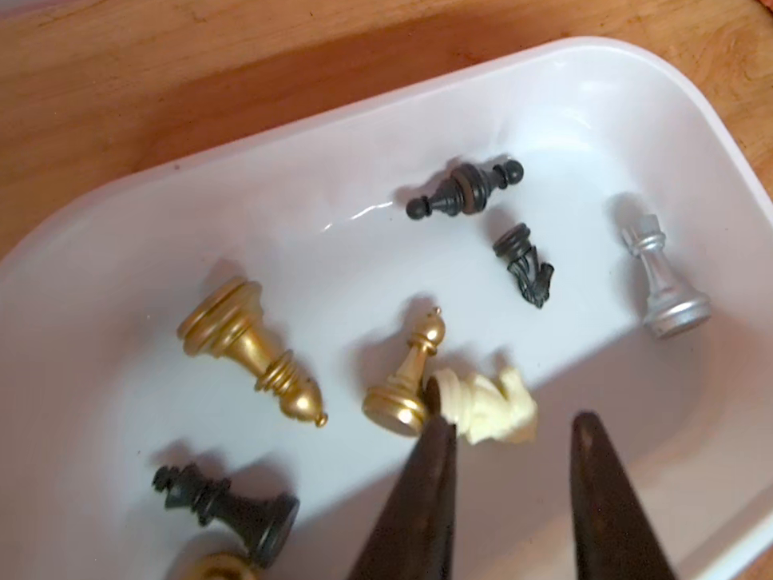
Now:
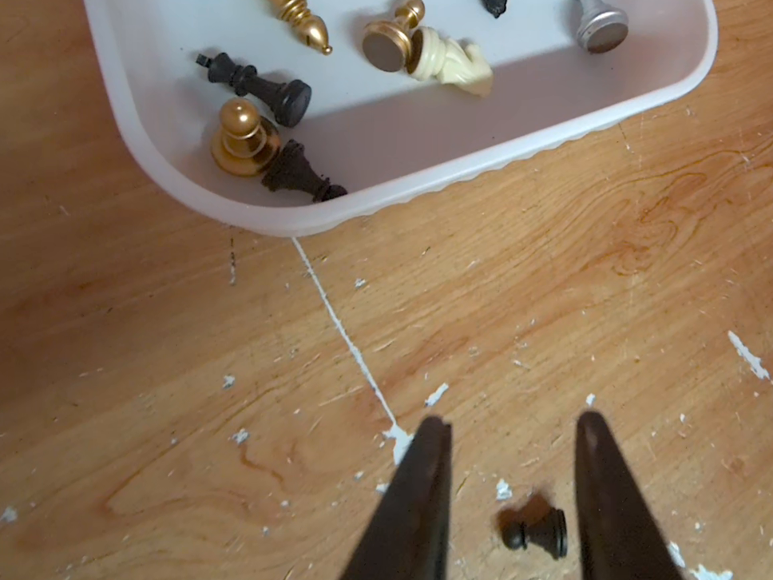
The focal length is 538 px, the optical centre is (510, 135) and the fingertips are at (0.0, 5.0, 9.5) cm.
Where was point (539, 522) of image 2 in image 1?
out of view
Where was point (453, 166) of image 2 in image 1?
out of view
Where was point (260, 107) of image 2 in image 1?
[229, 549]
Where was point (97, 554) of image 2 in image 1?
out of view
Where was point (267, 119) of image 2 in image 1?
[238, 564]
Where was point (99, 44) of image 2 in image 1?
out of view
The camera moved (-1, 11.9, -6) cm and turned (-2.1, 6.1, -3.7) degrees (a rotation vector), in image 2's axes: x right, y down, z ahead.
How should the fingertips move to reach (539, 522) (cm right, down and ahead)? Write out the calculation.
Match in image 1: out of view, so can't triangulate
Depth ≈ 20.7 cm
Right of the camera ≈ 1.1 cm
Down from the camera ≈ 14.0 cm
From the fingertips = (right, down, depth) - fingertips = (1.1, 14.0, 20.7) - (0.0, 5.0, 9.5) = (1.1, 9.0, 11.2) cm
Between the fingers? no
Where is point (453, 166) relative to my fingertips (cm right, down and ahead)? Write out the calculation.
Match in image 1: out of view, so can't triangulate
Depth ≈ 18.3 cm
Right of the camera = (x - centre x) * depth / focal length = (453 - 510) * 18.3 / 538 = -1.9 cm
Down from the camera = (y - centre y) * depth / focal length = (166 - 135) * 18.3 / 538 = 1.1 cm
From the fingertips = (right, down, depth) - fingertips = (-1.9, 1.1, 18.3) - (0.0, 5.0, 9.5) = (-1.9, -3.9, 8.8) cm
Between the fingers? no
